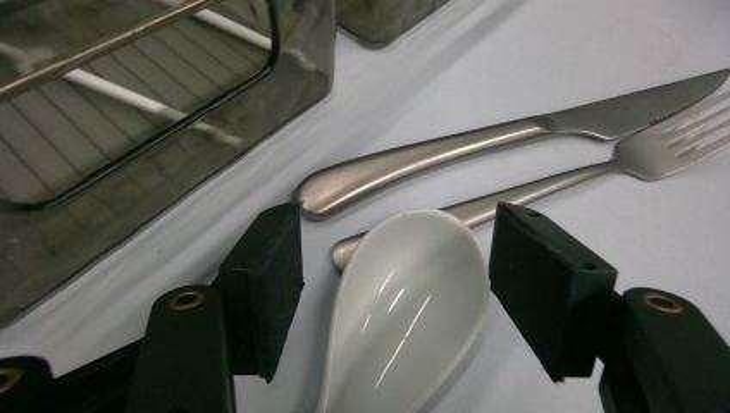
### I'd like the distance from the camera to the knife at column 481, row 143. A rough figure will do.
Roughly 16 cm from the viewpoint.

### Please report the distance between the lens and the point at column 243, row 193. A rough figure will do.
Looks like 14 cm.

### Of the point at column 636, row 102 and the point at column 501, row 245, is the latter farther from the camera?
no

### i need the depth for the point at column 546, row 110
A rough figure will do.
Roughly 18 cm.

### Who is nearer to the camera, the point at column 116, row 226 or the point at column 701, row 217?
The point at column 116, row 226 is closer to the camera.

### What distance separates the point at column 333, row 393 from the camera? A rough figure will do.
Looks like 11 cm.

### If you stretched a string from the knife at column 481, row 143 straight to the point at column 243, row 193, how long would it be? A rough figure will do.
I get 10 cm.

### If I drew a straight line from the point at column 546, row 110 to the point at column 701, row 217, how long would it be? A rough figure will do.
Around 8 cm, point to point.

